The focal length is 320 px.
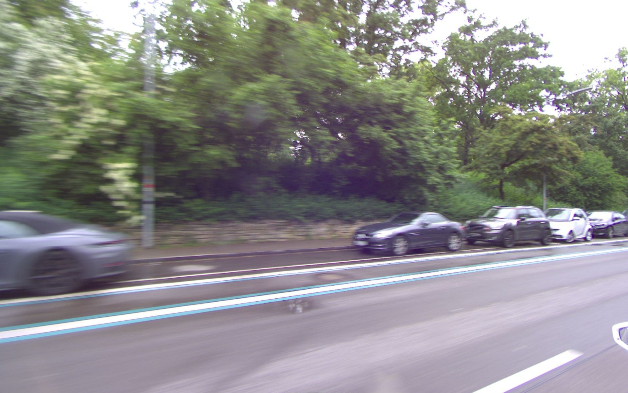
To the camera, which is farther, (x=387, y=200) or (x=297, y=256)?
(x=387, y=200)

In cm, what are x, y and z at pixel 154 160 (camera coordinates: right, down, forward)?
(-478, -108, 952)

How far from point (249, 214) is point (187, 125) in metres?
3.73

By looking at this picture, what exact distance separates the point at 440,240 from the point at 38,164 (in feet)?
40.8

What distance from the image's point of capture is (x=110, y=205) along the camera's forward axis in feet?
31.5

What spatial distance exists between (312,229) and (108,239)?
7.95 metres

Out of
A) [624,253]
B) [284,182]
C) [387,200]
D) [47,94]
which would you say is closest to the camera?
[624,253]

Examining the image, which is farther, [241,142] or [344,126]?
[344,126]

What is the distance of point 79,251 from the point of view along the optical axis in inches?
213

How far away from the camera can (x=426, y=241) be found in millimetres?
10294

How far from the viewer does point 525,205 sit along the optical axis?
20811mm

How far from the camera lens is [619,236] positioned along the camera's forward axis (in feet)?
53.6

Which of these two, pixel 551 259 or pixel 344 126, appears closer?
pixel 551 259

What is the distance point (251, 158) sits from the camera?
1177 cm

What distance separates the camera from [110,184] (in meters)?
8.08

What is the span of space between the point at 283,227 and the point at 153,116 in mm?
5624

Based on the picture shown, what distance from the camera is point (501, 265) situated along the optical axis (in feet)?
25.1

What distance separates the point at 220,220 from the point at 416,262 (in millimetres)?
6630

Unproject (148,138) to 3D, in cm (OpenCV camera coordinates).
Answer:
(-499, -173, 953)

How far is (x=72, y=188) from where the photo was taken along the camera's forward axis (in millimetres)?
8895

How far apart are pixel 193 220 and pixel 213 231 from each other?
2.46 feet

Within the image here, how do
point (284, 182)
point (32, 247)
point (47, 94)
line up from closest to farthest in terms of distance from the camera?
point (32, 247) < point (47, 94) < point (284, 182)

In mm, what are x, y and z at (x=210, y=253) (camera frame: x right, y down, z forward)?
(-2915, 1449, 8834)
